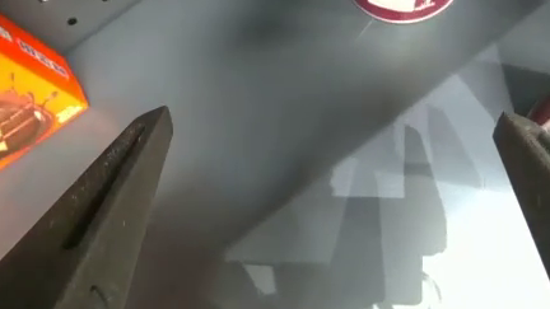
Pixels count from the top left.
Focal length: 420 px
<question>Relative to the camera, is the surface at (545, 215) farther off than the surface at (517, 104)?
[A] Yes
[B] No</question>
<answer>B</answer>
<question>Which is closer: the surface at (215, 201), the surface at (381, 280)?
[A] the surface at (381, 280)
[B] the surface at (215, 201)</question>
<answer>A</answer>
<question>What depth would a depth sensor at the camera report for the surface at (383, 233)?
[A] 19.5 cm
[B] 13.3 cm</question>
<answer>A</answer>
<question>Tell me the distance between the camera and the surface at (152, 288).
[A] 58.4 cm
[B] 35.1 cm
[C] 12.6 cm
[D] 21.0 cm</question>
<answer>D</answer>
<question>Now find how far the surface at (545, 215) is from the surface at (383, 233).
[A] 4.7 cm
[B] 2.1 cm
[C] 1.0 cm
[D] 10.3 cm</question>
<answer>D</answer>
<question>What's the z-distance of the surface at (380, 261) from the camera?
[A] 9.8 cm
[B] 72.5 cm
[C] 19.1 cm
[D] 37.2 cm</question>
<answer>C</answer>
